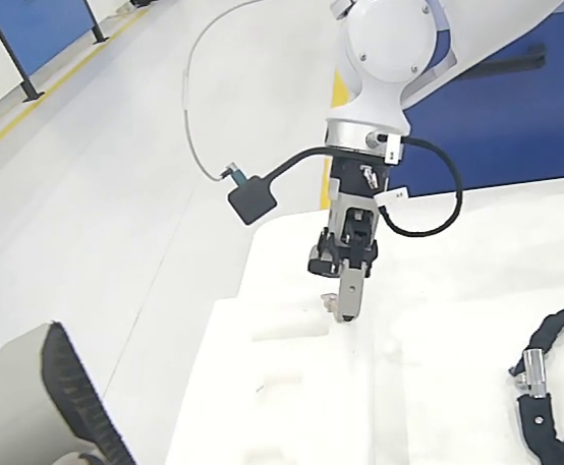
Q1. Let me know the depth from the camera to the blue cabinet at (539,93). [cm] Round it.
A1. 74 centimetres

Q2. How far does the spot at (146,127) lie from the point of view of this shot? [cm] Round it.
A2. 316 centimetres

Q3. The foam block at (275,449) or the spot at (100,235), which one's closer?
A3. the foam block at (275,449)

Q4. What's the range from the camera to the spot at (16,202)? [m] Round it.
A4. 2.78 metres

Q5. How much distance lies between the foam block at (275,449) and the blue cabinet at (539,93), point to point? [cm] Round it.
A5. 65 centimetres

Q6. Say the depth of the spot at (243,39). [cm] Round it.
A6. 412 centimetres

